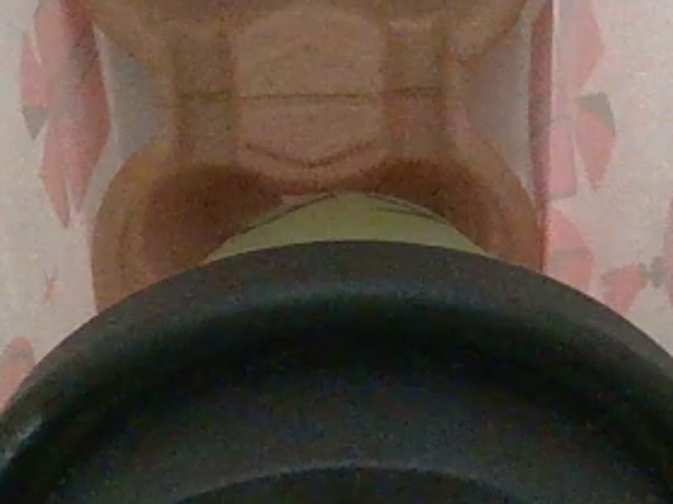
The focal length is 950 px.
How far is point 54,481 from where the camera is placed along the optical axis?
8.3 cm

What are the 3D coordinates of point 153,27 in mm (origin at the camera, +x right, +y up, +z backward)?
(-39, 48, -207)

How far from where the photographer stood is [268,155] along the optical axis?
0.701 feet

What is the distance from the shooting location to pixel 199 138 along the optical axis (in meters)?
0.214

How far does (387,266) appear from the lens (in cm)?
8.1

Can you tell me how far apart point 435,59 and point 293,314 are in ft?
0.463

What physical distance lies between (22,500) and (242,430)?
25 mm

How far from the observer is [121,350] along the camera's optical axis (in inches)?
3.10

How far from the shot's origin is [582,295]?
8.5 centimetres

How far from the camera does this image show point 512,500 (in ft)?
0.222

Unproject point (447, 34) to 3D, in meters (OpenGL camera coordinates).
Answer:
(0.024, 0.047, -0.209)

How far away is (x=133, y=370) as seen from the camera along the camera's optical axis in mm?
79

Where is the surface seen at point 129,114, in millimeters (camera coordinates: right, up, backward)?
(-50, 33, -231)

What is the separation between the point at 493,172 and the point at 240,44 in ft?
0.204

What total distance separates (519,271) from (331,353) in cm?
1.9

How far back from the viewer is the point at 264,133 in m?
0.213
